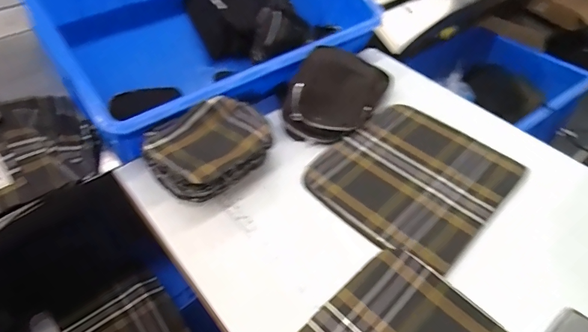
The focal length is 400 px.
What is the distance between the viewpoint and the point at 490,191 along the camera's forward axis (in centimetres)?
53.0

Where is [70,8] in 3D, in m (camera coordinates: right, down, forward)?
(-0.429, -0.303, 0.778)

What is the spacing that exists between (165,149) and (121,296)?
0.298 m

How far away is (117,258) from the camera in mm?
768

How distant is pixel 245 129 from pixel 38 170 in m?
0.326

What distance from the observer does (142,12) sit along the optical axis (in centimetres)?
87.1

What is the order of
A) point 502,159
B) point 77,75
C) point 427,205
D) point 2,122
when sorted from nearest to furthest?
point 427,205 < point 502,159 < point 2,122 < point 77,75

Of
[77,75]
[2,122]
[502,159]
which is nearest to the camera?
[502,159]

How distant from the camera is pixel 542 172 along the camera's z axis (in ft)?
1.895

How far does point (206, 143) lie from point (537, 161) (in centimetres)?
48.2

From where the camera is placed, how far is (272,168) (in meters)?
0.575

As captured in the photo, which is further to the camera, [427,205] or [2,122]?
[2,122]

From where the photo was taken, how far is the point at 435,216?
504mm

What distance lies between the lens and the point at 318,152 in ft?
1.959

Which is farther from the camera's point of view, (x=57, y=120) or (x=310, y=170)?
(x=57, y=120)

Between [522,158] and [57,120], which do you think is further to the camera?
[57,120]

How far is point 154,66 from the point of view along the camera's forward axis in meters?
0.916

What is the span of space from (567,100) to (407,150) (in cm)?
57.8

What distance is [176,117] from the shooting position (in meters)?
0.556

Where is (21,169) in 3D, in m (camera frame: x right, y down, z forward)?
(-0.407, 0.005, 0.603)

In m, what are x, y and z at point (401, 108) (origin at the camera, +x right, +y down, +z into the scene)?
(0.177, -0.094, 0.653)

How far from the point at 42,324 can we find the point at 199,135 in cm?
40.3

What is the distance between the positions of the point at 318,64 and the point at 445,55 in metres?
0.730
